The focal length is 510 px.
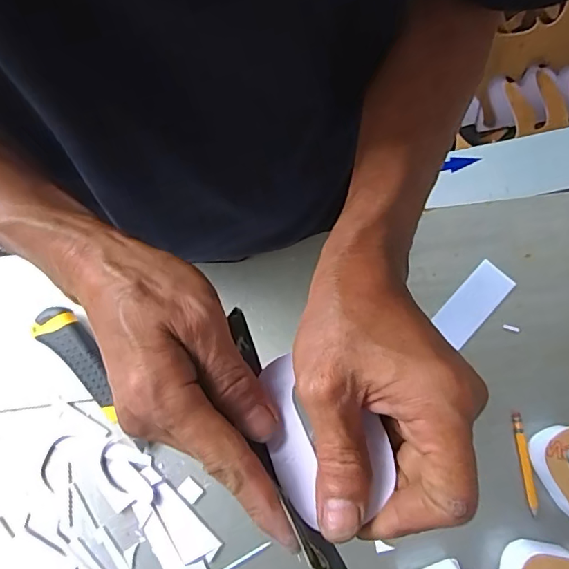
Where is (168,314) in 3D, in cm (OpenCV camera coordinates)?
(-5.0, 1.3, 22.5)

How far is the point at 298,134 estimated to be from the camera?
31.1cm

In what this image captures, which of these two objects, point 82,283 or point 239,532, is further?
point 239,532

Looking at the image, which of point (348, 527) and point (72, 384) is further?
point (72, 384)

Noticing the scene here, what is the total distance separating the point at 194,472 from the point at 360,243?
33.0 cm

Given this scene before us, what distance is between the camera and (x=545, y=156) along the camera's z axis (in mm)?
1350

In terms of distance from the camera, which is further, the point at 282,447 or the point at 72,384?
the point at 72,384

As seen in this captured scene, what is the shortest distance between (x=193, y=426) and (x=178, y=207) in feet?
0.513

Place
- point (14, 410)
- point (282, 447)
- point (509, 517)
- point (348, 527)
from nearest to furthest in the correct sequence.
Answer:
point (348, 527) → point (282, 447) → point (509, 517) → point (14, 410)

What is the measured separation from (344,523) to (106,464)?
1.110ft

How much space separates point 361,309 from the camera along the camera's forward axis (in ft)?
0.719

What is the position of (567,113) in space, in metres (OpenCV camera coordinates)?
(0.726, -0.439, 1.265)

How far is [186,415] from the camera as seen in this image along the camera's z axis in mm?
216

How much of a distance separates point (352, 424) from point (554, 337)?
35.1 centimetres

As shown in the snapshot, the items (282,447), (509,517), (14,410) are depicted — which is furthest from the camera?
(14,410)

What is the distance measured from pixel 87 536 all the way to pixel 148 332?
34.7 cm

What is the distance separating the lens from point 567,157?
131.8 centimetres

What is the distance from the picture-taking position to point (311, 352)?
221mm

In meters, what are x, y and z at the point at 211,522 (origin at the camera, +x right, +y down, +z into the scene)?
(-0.066, 0.217, 0.468)

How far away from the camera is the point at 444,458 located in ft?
0.640

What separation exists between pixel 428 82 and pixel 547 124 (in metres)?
1.181

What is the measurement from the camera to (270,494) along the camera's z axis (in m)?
0.217

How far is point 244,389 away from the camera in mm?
236
